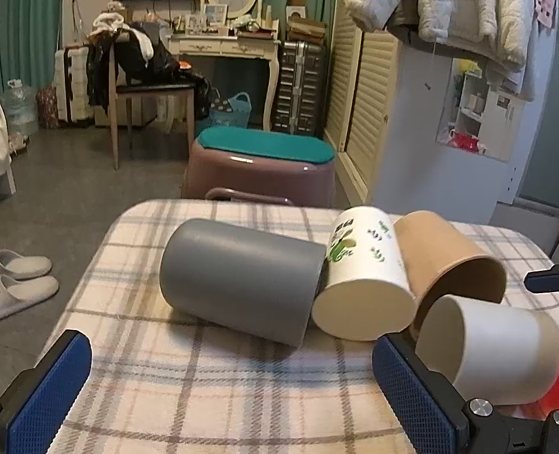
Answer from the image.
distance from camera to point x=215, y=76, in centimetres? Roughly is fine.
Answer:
228 cm or so.
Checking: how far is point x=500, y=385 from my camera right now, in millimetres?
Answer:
Somewhere near 165 mm.
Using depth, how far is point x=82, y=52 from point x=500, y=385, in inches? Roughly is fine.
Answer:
My estimate is 106 in.
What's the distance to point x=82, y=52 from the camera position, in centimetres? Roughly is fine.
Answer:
It's 193 cm away.
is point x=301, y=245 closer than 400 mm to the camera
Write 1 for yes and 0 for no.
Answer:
1
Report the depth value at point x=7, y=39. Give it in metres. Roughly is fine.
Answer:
Approximately 2.13 m.
